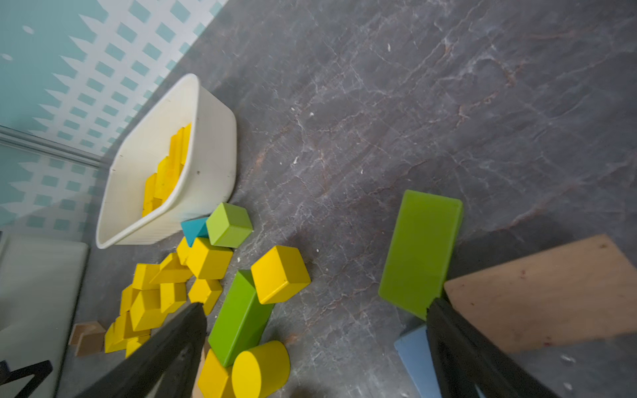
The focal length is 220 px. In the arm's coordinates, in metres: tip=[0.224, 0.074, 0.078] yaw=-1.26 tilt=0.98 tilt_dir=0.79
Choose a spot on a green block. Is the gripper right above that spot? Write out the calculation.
Green block: pixel (430, 214)
Spot straight below the gripper: (373, 307)
Offset right in the picture ≈ 0.046 m
Offset up in the picture ≈ 0.045 m
Picture right, in the arm's axes = (cos(yaw), sin(yaw)) = (cos(-1.26), sin(-1.26)) = (0.306, -0.952)
Picture up, in the arm's axes = (-sin(yaw), cos(yaw)) = (0.952, 0.306)
Move = offset right × picture right + offset up × picture up = 0.046 × (0.306, -0.952) + 0.045 × (0.952, 0.306) = (0.057, -0.030) m
Target = tip + move = (0.224, 0.074) + (0.057, -0.030) = (0.281, 0.044) m
Length of the move = √(0.057² + (-0.030)²) = 0.064 m
Lined up (within 0.02 m)? 0.064 ≥ 0.02, so no
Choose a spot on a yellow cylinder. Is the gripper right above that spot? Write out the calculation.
Yellow cylinder: pixel (262, 365)
Spot straight below the gripper: (373, 307)
Offset right in the picture ≈ -0.073 m
Offset up in the picture ≈ -0.037 m
Picture right, in the arm's axes = (cos(yaw), sin(yaw)) = (cos(-1.26), sin(-1.26)) = (0.306, -0.952)
Picture up, in the arm's axes = (-sin(yaw), cos(yaw)) = (0.952, 0.306)
Move = offset right × picture right + offset up × picture up = -0.073 × (0.306, -0.952) + (-0.037) × (0.952, 0.306) = (-0.058, 0.058) m
Target = tip + move = (0.224, 0.074) + (-0.058, 0.058) = (0.166, 0.132) m
Length of the move = √((-0.058)² + 0.058²) = 0.082 m
Lined up (within 0.02 m)? 0.082 ≥ 0.02, so no
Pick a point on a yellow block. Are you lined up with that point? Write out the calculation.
Yellow block: pixel (279, 271)
Spot straight below the gripper: (373, 307)
Offset right in the picture ≈ -0.056 m
Offset up in the picture ≈ 0.021 m
Picture right, in the arm's axes = (cos(yaw), sin(yaw)) = (cos(-1.26), sin(-1.26)) = (0.306, -0.952)
Picture up, in the arm's axes = (-sin(yaw), cos(yaw)) = (0.952, 0.306)
Move = offset right × picture right + offset up × picture up = -0.056 × (0.306, -0.952) + 0.021 × (0.952, 0.306) = (0.003, 0.060) m
Target = tip + move = (0.224, 0.074) + (0.003, 0.060) = (0.227, 0.134) m
Length of the move = √(0.003² + 0.060²) = 0.060 m
Lined up (within 0.02 m)? 0.060 ≥ 0.02, so no
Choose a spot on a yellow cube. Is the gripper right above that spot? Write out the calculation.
Yellow cube: pixel (206, 289)
Spot straight below the gripper: (373, 307)
Offset right in the picture ≈ -0.167 m
Offset up in the picture ≈ 0.007 m
Picture right, in the arm's axes = (cos(yaw), sin(yaw)) = (cos(-1.26), sin(-1.26)) = (0.306, -0.952)
Picture up, in the arm's axes = (-sin(yaw), cos(yaw)) = (0.952, 0.306)
Move = offset right × picture right + offset up × picture up = -0.167 × (0.306, -0.952) + 0.007 × (0.952, 0.306) = (-0.044, 0.161) m
Target = tip + move = (0.224, 0.074) + (-0.044, 0.161) = (0.180, 0.235) m
Length of the move = √((-0.044)² + 0.161²) = 0.167 m
Lined up (within 0.02 m)? 0.167 ≥ 0.02, so no
